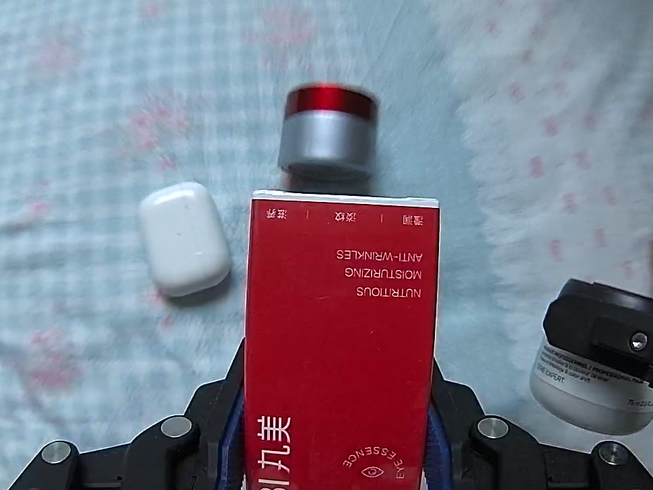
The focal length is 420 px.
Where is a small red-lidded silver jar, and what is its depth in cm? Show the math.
Location: (329, 123)
Opposite edges: (282, 128), (376, 136)
Span in the image = sqrt((376 - 282)**2 + (136 - 128)**2) = 94 px
True span ~ 4.9 cm
Depth = focal length * true span / span in the image = 420 * 4.9 / 94 = 21.9 cm
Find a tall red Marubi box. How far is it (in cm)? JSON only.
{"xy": [340, 278], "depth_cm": 8.5}
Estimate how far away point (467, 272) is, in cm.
24.6
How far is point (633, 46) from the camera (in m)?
0.321
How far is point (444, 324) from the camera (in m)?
0.237
